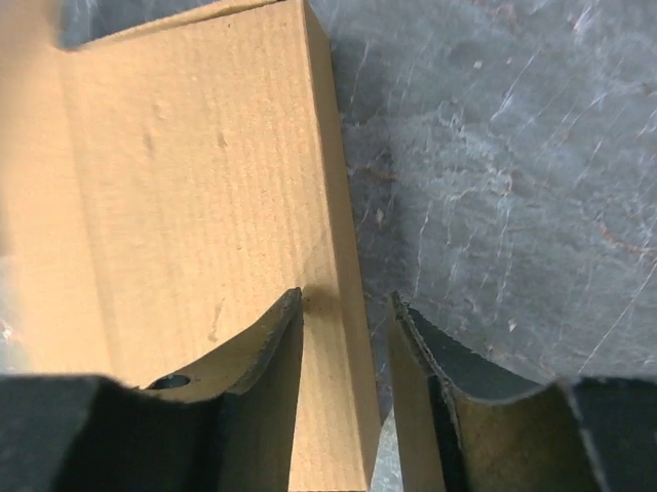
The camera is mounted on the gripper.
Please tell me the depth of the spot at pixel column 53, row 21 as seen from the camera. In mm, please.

239

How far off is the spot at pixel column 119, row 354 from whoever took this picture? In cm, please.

18.3

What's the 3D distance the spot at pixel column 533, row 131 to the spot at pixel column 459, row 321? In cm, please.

8.4

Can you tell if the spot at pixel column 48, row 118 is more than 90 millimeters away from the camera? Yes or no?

Yes

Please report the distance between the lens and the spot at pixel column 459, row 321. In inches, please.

7.5

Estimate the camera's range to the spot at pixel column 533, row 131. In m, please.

0.174

